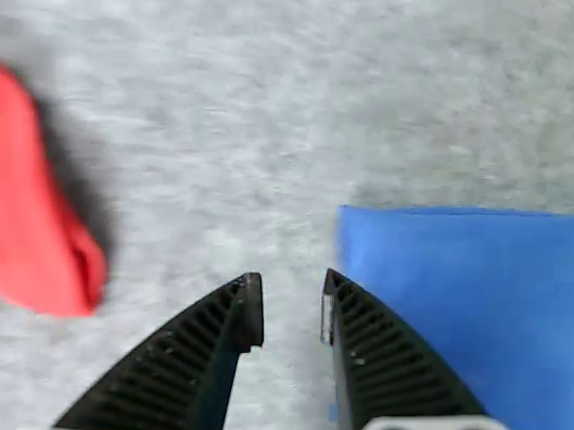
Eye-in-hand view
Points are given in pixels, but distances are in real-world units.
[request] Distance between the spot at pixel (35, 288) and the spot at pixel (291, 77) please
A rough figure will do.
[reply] Around 0.12 m
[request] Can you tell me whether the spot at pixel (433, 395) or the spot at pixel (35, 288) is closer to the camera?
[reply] The spot at pixel (433, 395)
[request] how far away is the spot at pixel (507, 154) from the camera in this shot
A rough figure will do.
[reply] Around 0.19 m
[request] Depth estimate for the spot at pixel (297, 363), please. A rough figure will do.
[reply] Around 0.20 m
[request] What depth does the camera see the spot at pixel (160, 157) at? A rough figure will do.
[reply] Around 0.18 m
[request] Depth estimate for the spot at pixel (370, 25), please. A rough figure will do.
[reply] Around 0.18 m
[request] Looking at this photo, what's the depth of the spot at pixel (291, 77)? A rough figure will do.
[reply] Around 0.18 m
